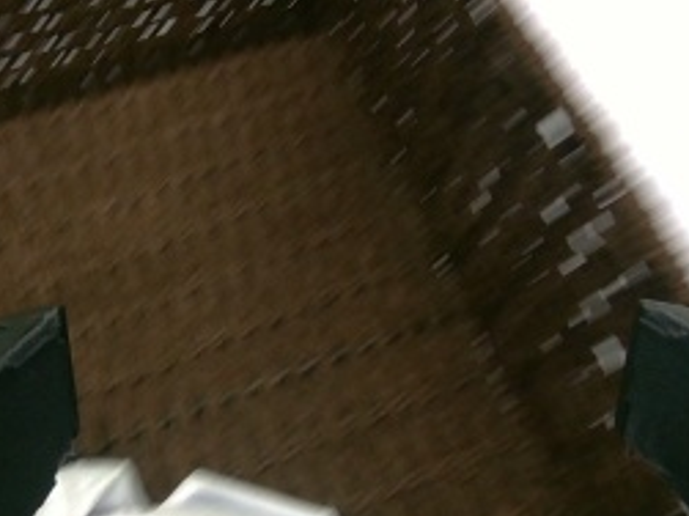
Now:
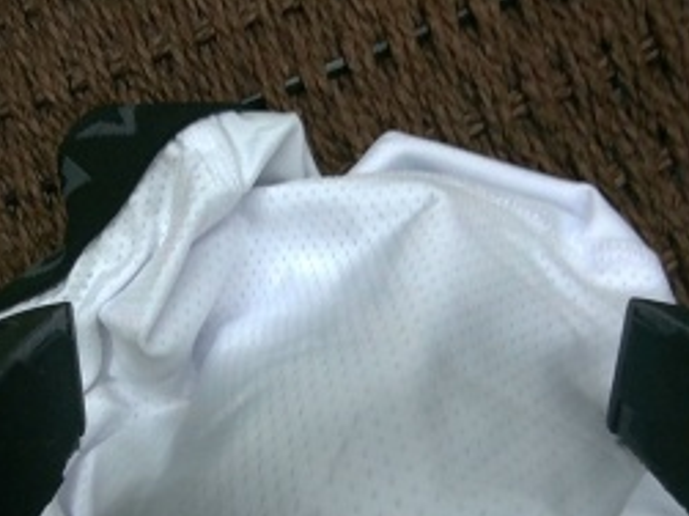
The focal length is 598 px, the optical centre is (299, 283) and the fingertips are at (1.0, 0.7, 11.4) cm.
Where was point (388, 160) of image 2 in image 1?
[188, 495]
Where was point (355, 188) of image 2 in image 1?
out of view
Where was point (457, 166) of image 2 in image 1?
[234, 500]
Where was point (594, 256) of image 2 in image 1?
out of view
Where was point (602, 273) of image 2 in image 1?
out of view
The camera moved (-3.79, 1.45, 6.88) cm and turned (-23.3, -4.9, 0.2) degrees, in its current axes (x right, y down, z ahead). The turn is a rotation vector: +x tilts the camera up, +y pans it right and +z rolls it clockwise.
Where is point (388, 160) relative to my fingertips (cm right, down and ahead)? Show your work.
In image 1: (188, 495)
Lens distortion: small
Without the rotation = (188, 495) rotated by (23.3, 4.9, -0.2) degrees = (246, 243)
Shift in x = 246 - 388 = -142 px
Pixels from centre = 246 - 299 = -53 px
Depth = (focal length × move right - pixels from centre × move ahead) / shift = (598 × (-3.79) - (-53) × 6.88) / (-142) = (-2266.42 - (-364.64)) / (-142) = -1901.78 / (-142) = 13.4 cm
Right of the camera = (x - centre x) × depth / focal length = (388 - 299) × 13.4 / 598 = 2.0 cm
Down from the camera = (y - centre y) × depth / focal length = (160 - 283) × 13.4 / 598 = -2.8 cm
Offset = (right, down, depth) - fingertips = (2.0, -2.8, 13.4) - (1.0, 0.7, 11.4) = (1.0, -3.5, 2.0) cm
Would closing now pinch that exact spot? no
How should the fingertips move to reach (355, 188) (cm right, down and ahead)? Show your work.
In image 1: out of view, so can't triangulate
Depth by eye ≈ 11.7 cm
Right of the camera = (x - centre x) × depth / focal length = (355 - 299) × 11.7 / 598 = 1.1 cm
Down from the camera = (y - centre y) × depth / focal length = (188 - 283) × 11.7 / 598 = -1.9 cm
Offset = (right, down, depth) - fingertips = (1.1, -1.9, 11.7) - (1.0, 0.7, 11.4) = (0.1, -2.6, 0.3) cm
Would closing now pinch that exact spot? no
